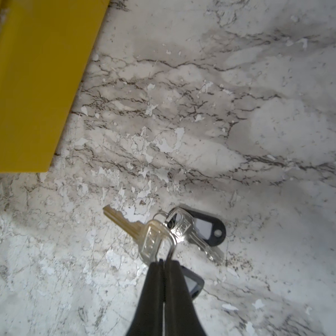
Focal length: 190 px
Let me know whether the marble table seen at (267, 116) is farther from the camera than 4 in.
yes
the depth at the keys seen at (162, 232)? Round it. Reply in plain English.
4 in.
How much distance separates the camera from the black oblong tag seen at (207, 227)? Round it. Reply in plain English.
Close to 6 in.
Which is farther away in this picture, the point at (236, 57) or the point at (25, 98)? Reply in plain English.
The point at (236, 57), by depth.
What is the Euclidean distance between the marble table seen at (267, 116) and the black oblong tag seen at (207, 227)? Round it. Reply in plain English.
It's about 4 in.
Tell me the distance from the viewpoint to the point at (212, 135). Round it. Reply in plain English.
Maybe 6 in.
